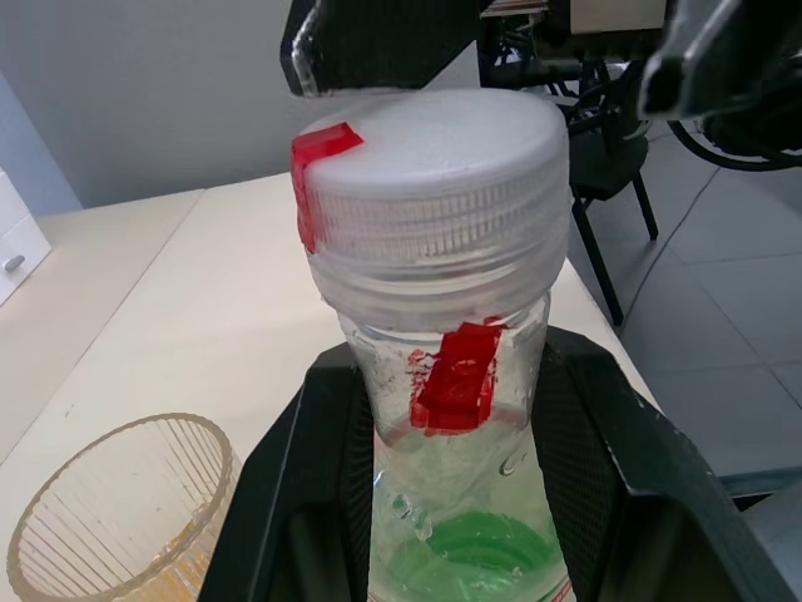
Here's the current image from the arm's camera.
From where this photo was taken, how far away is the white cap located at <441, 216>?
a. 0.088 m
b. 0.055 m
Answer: b
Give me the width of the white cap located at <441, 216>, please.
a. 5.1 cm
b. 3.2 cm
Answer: b
